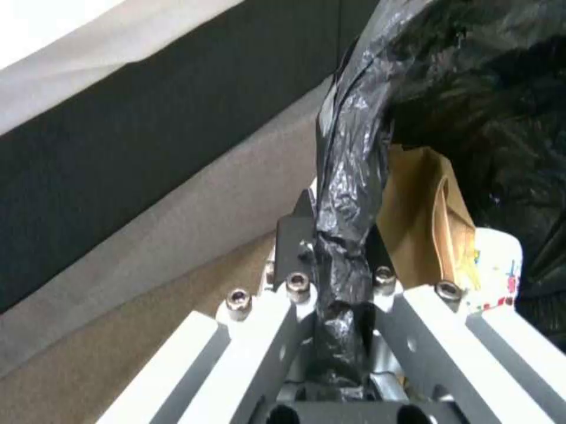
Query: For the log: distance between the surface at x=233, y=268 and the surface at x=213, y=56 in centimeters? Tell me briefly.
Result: 22.2 centimetres or so.
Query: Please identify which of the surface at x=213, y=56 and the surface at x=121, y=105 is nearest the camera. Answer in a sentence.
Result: That's the surface at x=121, y=105.
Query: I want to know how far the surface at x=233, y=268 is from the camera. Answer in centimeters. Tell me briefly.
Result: Around 41.4 centimetres.
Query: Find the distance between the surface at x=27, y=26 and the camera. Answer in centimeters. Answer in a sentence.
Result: I'd estimate 15.0 centimetres.
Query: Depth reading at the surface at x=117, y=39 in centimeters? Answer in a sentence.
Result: Its depth is about 19.1 centimetres.
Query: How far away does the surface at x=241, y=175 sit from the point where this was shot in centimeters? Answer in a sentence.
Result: The depth is 36.2 centimetres.
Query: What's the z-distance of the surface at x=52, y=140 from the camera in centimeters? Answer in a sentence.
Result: I'd say 21.4 centimetres.
